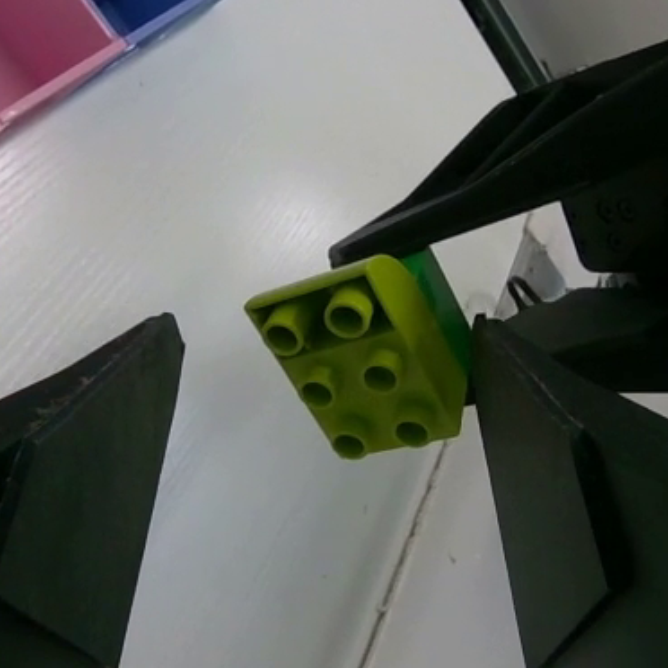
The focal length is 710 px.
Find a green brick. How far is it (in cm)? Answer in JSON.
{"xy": [356, 334], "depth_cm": 14.7}
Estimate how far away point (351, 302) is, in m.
0.14
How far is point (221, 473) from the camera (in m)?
0.38
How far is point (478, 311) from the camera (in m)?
0.60
